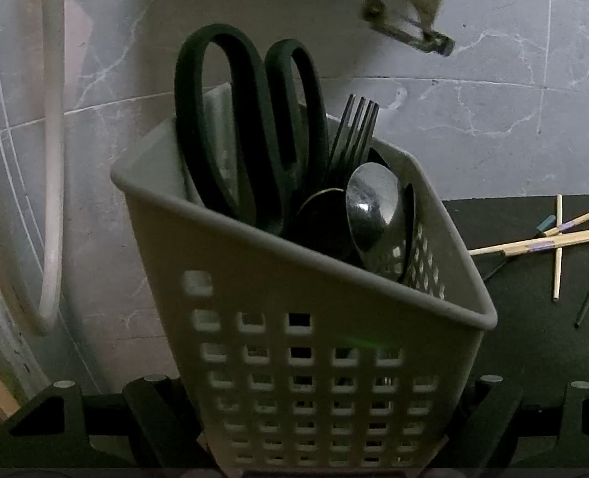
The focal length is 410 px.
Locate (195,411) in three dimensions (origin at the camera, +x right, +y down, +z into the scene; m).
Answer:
(-0.028, 0.047, 0.106)

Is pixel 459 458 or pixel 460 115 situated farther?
pixel 460 115

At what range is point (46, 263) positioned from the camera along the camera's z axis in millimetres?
357

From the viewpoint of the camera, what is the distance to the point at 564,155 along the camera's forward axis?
45.5 cm

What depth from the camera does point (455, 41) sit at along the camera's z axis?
1.239 ft

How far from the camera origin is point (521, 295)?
30.9 centimetres

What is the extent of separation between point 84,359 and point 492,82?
0.642m

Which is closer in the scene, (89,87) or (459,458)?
(459,458)

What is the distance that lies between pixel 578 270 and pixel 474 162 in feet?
0.585

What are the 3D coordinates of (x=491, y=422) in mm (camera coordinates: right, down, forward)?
(40, 38, 73)

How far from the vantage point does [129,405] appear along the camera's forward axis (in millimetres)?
86

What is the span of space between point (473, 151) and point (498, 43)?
0.431 ft

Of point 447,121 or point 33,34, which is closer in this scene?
point 33,34

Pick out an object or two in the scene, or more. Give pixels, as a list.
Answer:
- grey perforated utensil caddy [297, 322]
- dark fork [355, 127]
- steel spoon [375, 211]
- caddy stand black scissors [247, 122]

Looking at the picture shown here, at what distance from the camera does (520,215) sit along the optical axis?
0.433 m

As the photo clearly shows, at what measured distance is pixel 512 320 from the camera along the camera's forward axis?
0.283m

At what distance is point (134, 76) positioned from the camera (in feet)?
1.194

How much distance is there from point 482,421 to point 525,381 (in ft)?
0.650
